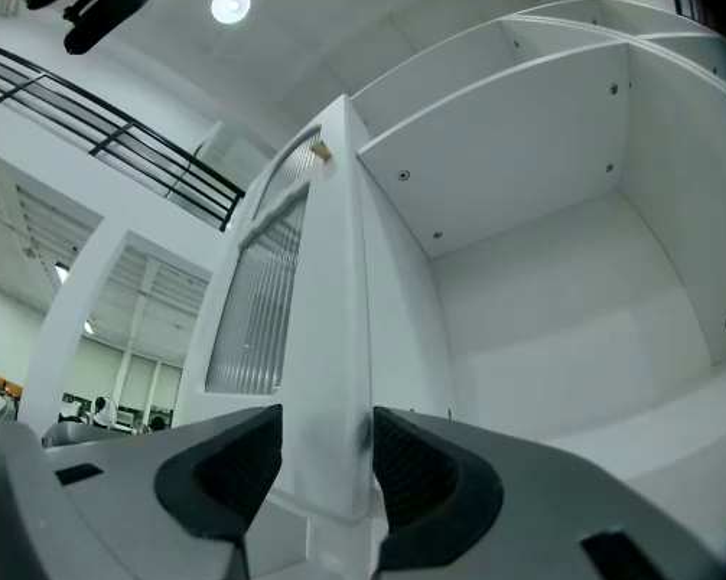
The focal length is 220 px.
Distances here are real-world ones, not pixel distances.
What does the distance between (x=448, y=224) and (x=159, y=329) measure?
171.78 inches

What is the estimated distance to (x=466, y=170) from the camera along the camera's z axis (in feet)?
0.85

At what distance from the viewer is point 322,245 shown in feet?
0.54

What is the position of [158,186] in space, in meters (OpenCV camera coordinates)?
(-1.931, -1.060, 1.470)

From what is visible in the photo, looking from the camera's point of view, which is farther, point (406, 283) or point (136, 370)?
point (136, 370)

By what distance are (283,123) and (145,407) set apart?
7.12 m

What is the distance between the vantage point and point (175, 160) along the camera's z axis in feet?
5.24

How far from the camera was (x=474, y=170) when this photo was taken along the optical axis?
0.852 ft

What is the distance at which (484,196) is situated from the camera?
0.29 m

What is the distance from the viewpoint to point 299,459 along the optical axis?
0.302 feet

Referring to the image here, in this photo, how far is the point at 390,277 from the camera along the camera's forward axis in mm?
192

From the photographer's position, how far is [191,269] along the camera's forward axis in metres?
1.45

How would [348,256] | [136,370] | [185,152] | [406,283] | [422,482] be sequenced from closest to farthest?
1. [422,482]
2. [348,256]
3. [406,283]
4. [185,152]
5. [136,370]

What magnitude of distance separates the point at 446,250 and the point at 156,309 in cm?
346.7

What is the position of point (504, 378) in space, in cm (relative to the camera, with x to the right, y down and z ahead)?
(19.0, 11.3, 25.7)

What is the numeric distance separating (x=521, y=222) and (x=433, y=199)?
16.8cm

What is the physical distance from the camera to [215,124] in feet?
7.44

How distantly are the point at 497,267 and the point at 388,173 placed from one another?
0.22 m

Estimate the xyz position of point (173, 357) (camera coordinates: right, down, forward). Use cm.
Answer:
(-437.0, 153.8, 381.1)

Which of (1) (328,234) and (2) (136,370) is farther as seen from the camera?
(2) (136,370)

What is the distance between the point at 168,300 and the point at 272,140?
2.62m

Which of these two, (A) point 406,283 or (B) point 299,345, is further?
(A) point 406,283

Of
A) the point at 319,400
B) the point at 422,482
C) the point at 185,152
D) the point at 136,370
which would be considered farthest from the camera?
the point at 136,370
